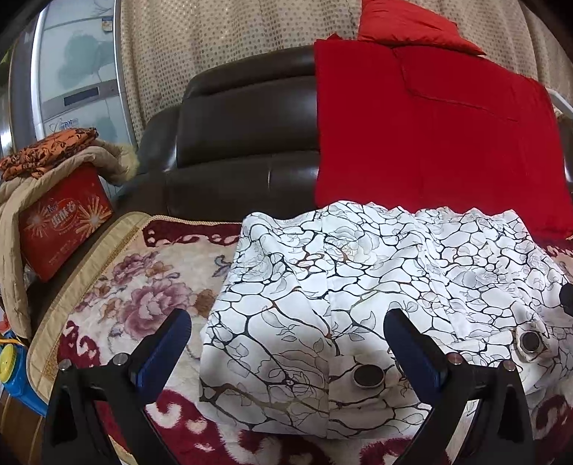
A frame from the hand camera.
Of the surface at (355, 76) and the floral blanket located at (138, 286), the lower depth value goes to the floral blanket located at (138, 286).
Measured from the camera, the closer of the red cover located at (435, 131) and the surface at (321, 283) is the surface at (321, 283).
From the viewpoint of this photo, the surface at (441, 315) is 7 in away.
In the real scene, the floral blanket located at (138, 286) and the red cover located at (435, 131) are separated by 29 in, point to point.
